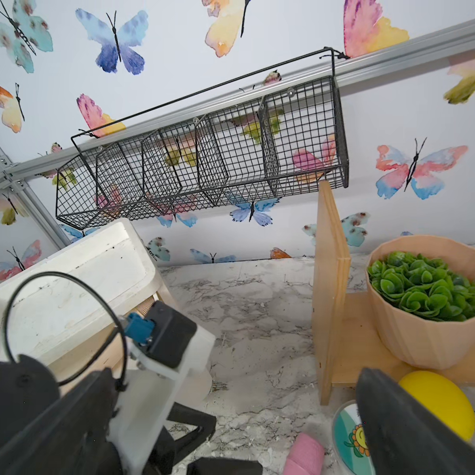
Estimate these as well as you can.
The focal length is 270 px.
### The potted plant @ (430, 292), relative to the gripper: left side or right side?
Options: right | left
right

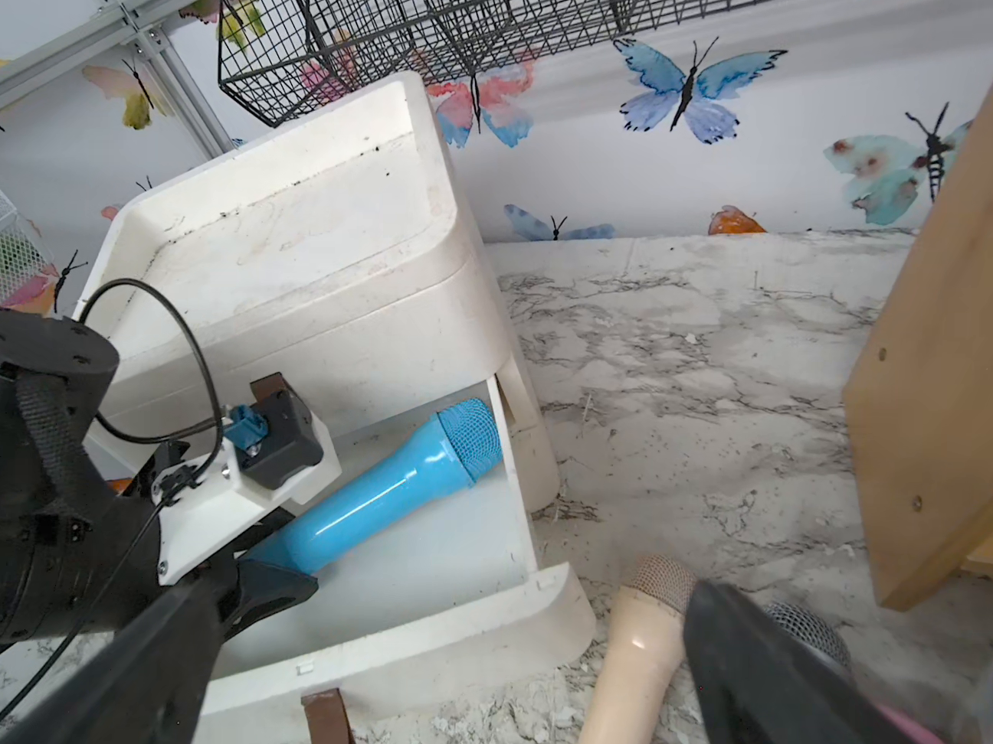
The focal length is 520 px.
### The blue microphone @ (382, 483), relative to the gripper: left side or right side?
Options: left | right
left

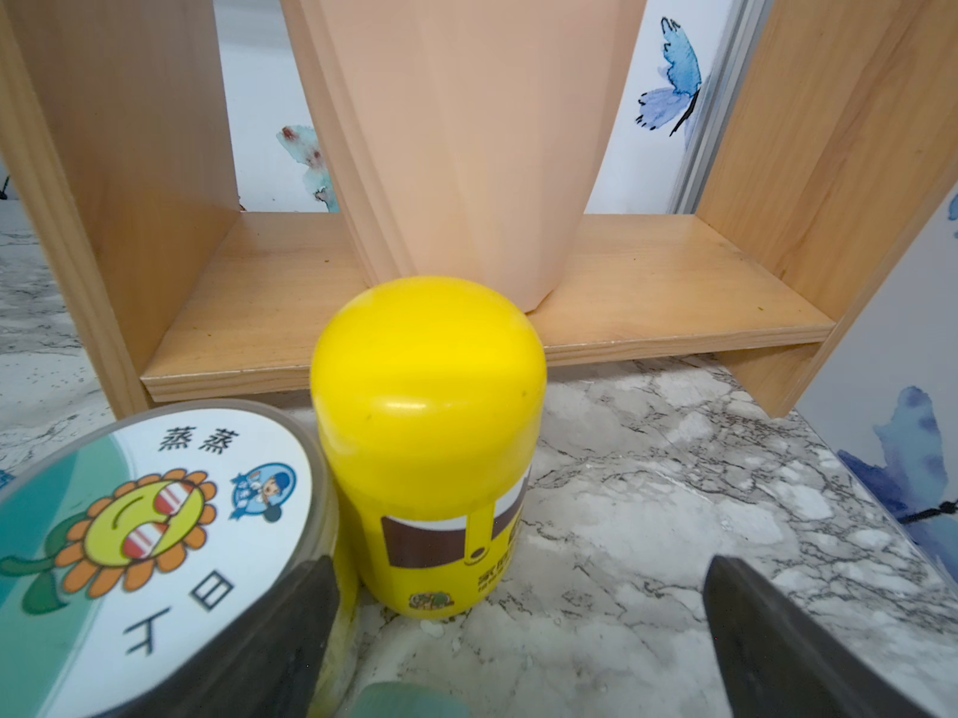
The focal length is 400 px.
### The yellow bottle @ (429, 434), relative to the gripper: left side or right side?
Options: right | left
left

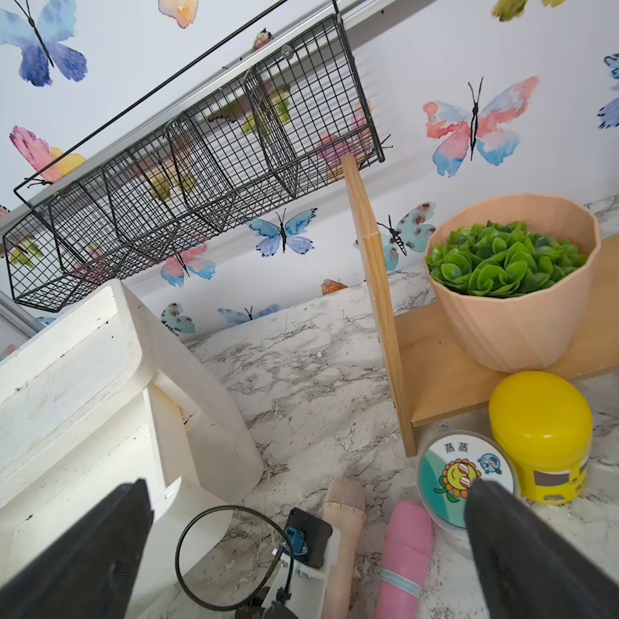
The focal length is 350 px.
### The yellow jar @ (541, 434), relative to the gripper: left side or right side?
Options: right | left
right

